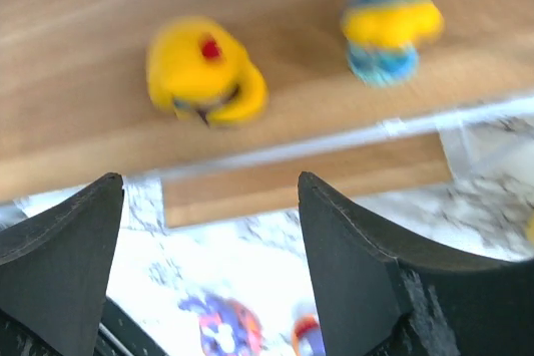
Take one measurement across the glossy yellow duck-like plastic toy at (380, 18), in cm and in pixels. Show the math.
Physical size ≈ 3.1 cm
Edges: (341, 21), (441, 15)
Size in the image = √((441 - 341)² + (21 - 15)²) = 100 px
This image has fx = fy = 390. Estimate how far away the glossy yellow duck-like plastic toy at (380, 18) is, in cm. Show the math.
Depth = focal length × physical size / size in the image = 390 × 3.1 / 100 = 12.1 cm
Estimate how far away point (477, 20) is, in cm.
15.8
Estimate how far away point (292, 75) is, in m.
0.177
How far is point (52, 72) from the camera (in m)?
0.222
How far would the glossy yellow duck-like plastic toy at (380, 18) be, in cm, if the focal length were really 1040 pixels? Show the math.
Depth = focal length × physical size / size in the image = 1040 × 3.1 / 100 = 32.2 cm
